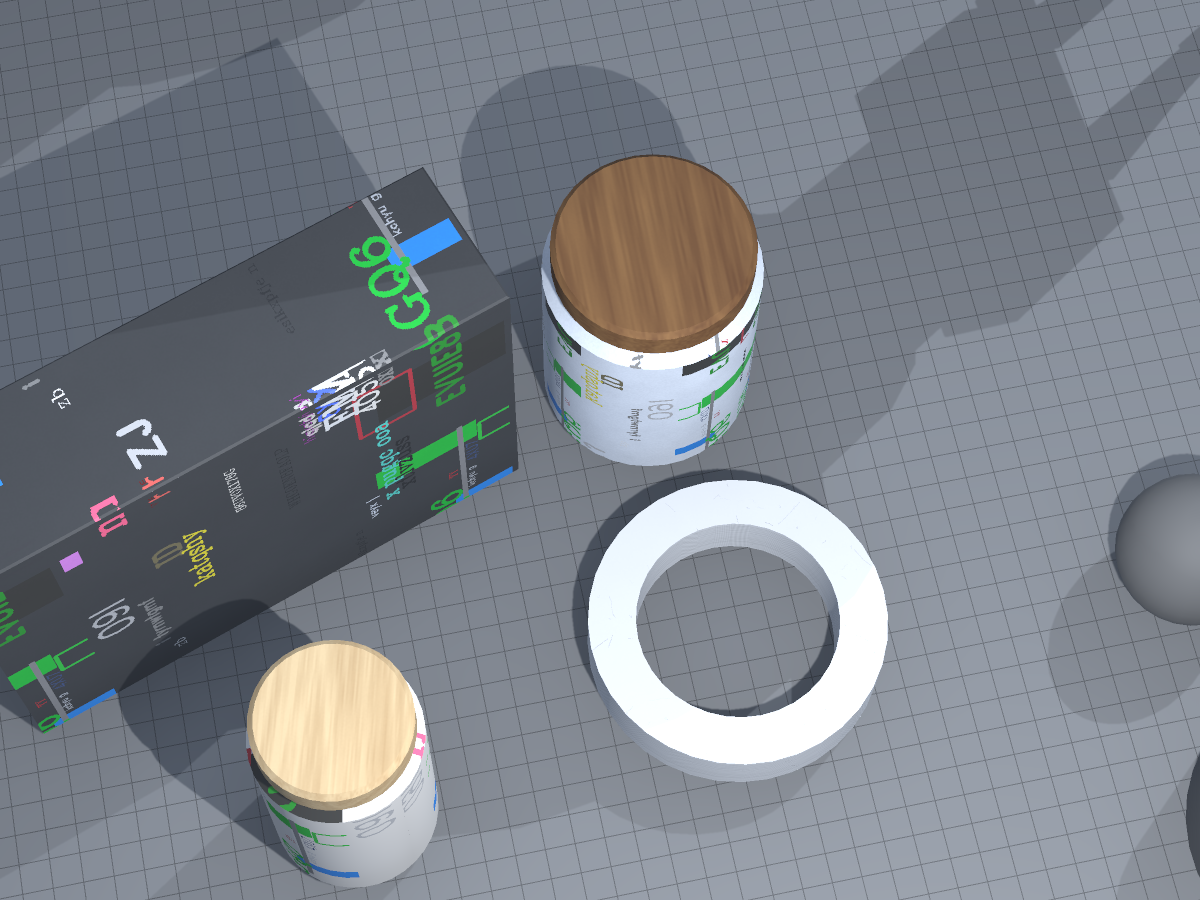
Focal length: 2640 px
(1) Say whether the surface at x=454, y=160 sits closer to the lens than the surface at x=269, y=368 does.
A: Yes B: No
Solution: B
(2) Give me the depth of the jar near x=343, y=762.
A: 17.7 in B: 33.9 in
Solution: B
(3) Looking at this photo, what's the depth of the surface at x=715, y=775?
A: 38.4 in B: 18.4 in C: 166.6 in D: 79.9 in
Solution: A
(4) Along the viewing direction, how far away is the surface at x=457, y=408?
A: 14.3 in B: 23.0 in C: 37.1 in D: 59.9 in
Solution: C
